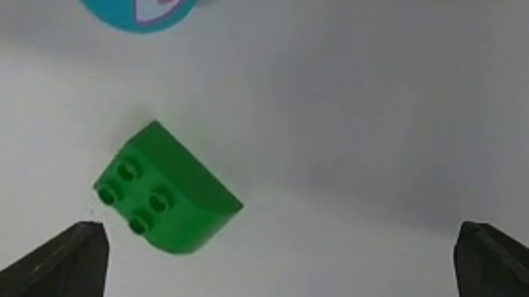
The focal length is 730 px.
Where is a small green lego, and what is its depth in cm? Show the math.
Pixel: (163, 192)
Opposite edges: (119, 151), (207, 238)
Size in the image = sqrt((207 - 119)**2 + (238 - 151)**2) = 124 px
Actual size ~ 4.6 cm
Distance = focal length * actual size / size in the image = 730 * 4.6 / 124 = 27.1 cm
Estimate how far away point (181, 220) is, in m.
0.266
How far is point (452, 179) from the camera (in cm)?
23.5
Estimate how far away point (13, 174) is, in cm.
32.2
